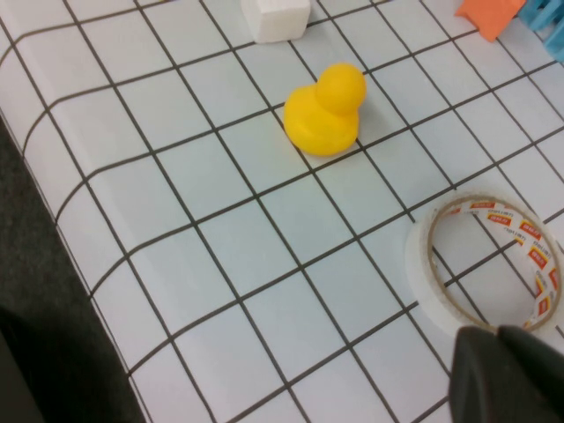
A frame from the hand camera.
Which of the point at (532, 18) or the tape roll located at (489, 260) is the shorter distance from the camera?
The tape roll located at (489, 260)
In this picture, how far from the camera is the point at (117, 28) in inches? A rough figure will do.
About 13 inches
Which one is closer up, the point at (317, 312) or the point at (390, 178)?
The point at (317, 312)
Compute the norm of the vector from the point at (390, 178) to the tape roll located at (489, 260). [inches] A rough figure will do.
About 3 inches
